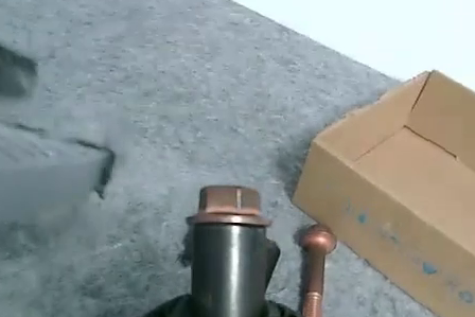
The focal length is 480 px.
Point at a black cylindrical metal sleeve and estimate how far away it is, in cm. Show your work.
Pixel: (228, 250)
Edges: (192, 300), (264, 300)
Span in pixels = 264 - 192 = 72 px
Physical span ~ 1.8 cm
Depth = focal length * physical span / span in pixels = 480 * 1.8 / 72 = 12.0 cm
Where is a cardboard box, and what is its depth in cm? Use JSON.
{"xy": [428, 176], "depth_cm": 35.8}
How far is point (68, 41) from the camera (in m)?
0.396
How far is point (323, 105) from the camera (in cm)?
40.8
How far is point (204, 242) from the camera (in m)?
0.116
